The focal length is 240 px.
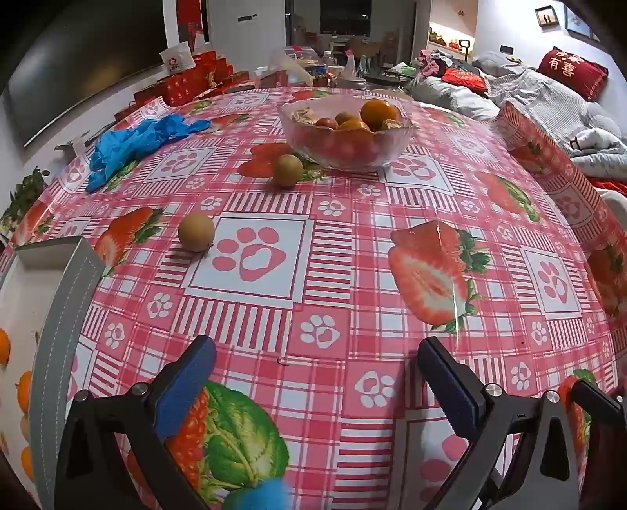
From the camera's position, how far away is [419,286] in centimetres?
13.4

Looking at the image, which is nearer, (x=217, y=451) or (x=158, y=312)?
(x=217, y=451)

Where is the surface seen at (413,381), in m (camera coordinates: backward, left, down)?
(-0.103, -0.048, 0.055)

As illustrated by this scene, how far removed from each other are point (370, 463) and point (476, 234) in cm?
17.3

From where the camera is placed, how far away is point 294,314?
12.6 centimetres

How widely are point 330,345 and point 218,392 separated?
6.1cm

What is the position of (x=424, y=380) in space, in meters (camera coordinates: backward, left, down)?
(-0.102, -0.054, 0.055)

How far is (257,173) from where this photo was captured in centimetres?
20.6

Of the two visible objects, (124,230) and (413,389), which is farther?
(124,230)

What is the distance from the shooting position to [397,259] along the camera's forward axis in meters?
0.15

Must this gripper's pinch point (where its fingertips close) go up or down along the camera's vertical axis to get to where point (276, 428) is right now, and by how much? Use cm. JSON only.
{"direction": "down", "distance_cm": 3.7}

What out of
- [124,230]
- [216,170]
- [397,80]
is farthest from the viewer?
[397,80]

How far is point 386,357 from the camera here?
0.11 metres

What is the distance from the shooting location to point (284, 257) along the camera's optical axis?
0.15m

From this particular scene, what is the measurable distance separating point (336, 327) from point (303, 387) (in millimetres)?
35

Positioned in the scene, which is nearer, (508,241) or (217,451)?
(217,451)

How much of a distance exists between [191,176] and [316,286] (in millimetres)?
182

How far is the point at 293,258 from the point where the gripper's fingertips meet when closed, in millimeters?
46

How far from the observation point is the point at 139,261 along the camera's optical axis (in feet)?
0.49

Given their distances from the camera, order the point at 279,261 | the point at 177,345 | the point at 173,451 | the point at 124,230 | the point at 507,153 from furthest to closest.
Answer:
the point at 507,153
the point at 124,230
the point at 279,261
the point at 177,345
the point at 173,451

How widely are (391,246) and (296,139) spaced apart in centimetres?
12.2

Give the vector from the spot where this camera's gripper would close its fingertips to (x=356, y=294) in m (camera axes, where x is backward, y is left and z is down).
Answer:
(-0.002, -0.022, -0.020)

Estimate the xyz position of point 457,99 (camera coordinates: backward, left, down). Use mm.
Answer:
(-1087, -927, -1107)

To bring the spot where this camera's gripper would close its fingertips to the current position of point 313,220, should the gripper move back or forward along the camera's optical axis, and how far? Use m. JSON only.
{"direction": "forward", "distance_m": 0.037}

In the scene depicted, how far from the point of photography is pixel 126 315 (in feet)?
0.40

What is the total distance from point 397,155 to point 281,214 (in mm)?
120

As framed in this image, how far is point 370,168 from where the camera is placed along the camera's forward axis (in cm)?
19.9
